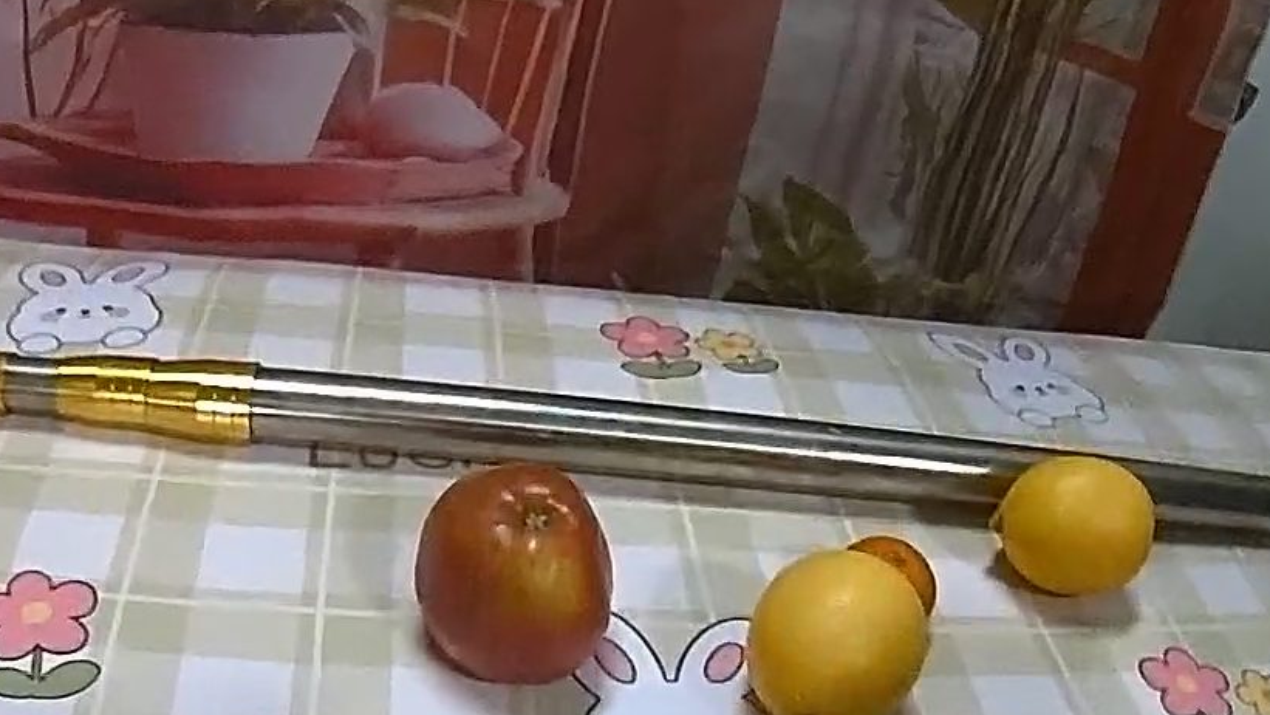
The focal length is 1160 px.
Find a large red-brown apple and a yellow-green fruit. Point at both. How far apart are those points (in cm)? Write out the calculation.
Large red-brown apple: at (514, 567), depth ≈ 32.5 cm
Yellow-green fruit: at (840, 630), depth ≈ 33.6 cm
Gap across the image ≈ 9.6 cm
Depth gap = 33.6 − 32.5 = 1.1 cm
Distance = √(gap across the image² + depth gap²) = √(9.6² + 1.1²) = 9.7 cm
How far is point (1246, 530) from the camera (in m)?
0.501
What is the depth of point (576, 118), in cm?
69.9
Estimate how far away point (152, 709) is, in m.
0.312
